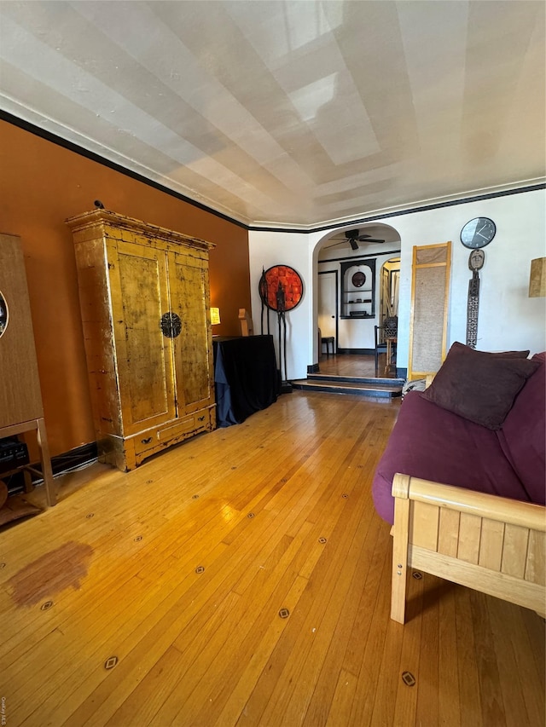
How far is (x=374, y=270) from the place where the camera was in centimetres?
690

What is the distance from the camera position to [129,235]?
2234 mm

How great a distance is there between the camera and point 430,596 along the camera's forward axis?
122 centimetres

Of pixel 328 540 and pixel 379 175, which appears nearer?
pixel 328 540

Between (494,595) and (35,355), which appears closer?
(494,595)

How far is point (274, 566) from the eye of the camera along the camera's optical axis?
1.38 meters

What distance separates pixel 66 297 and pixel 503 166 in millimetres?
4501

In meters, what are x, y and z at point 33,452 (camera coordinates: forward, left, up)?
(2.19, 1.83, -0.68)

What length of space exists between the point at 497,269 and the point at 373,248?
3.44 metres

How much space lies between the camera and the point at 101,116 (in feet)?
6.85

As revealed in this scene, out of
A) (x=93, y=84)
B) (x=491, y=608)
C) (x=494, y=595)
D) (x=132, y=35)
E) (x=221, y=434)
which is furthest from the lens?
(x=221, y=434)

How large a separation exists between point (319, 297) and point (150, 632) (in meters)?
7.34

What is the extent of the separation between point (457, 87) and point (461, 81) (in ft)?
0.18

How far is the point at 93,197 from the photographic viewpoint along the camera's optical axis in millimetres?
2477

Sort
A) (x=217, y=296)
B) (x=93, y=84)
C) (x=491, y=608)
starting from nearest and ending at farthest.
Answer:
1. (x=491, y=608)
2. (x=93, y=84)
3. (x=217, y=296)

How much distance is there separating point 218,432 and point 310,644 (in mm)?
2181

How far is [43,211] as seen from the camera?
2172 mm

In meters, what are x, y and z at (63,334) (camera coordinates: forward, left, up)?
(2.32, 1.70, 0.24)

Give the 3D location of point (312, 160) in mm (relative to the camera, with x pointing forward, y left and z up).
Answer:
(2764, -382, 1956)

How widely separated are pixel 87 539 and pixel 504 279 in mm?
4983

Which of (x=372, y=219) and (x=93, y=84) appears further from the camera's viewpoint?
(x=372, y=219)

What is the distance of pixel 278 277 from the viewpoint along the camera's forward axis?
4691 millimetres

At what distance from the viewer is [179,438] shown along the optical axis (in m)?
2.70
